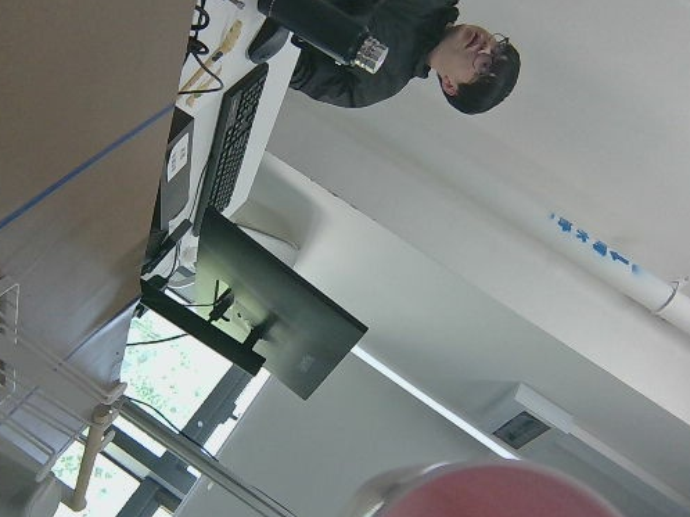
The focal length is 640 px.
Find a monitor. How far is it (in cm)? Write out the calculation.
Location: (276, 312)
Opposite edges: (198, 256), (336, 363)
Apparent size = √((336 - 198)² + (363 - 256)²) = 175 px
True size ≈ 30.8 cm
Distance from the camera = focal length · true size / apparent size = 640 · 30.8 / 175 = 112.6 cm
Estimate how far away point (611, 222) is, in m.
2.672
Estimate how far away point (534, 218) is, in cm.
243.8
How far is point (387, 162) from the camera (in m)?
2.545
